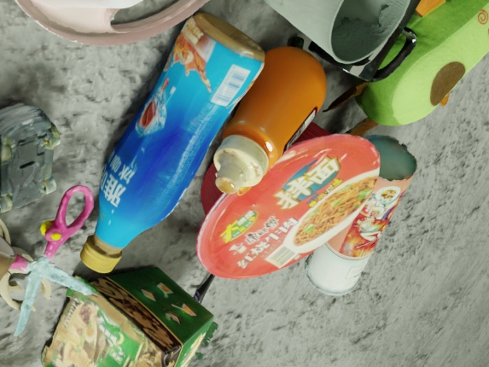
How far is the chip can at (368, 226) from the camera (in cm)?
90.2
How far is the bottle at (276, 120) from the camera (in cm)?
62.7
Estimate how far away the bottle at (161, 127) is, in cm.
60.2
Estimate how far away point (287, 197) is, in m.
0.705
